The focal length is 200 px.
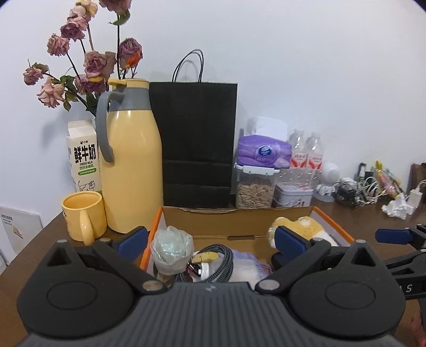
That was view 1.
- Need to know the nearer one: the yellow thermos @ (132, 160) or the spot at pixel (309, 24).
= yellow thermos @ (132, 160)
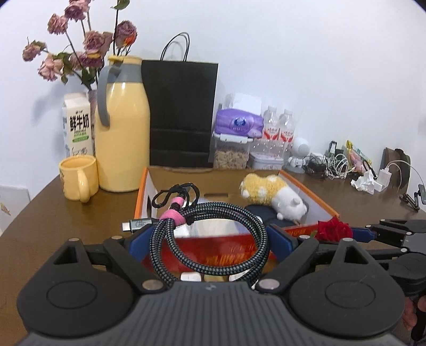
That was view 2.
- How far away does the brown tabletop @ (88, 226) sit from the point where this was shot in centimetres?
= 30.6
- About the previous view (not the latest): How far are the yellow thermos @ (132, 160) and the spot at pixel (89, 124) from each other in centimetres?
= 21.3
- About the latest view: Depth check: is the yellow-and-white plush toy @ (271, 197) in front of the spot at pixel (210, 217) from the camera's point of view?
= no
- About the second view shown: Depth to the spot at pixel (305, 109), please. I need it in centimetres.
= 69.0
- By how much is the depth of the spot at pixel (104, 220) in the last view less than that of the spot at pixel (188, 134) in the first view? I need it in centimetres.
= 15.0
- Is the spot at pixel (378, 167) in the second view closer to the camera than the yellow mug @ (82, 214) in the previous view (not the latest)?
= no
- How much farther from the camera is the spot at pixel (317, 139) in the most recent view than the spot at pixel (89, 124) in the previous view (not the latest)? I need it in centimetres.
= 32.3
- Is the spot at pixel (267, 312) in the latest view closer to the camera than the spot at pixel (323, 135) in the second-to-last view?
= yes
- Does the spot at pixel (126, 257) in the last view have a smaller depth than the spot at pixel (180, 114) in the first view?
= yes
